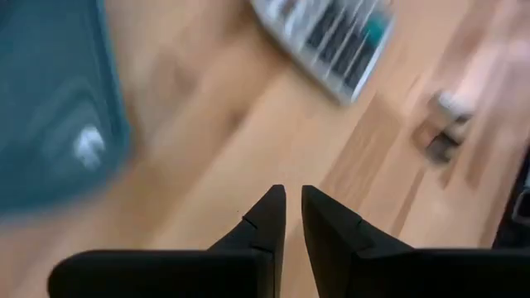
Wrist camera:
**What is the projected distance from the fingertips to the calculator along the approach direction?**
About 15.9 centimeters

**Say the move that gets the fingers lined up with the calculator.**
Right: 4.6 centimeters, then up: 7.4 centimeters

